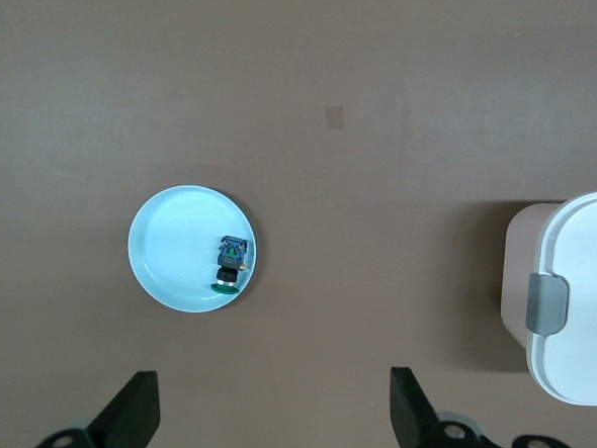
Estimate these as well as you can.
Q1. depth of point (93, 342)
A1. 603 mm

Q2. Find the distance between point (549, 58) and the camera.
A2. 515 mm

Q3. Tell me the distance from the viewpoint to point (322, 87).
A3. 535 mm

Q4. Work out how far point (166, 90) is from the camera's viewpoint.
A4. 545 mm

Q5. Compute the norm of the vector from point (322, 87) to point (126, 244).
A5. 361 mm

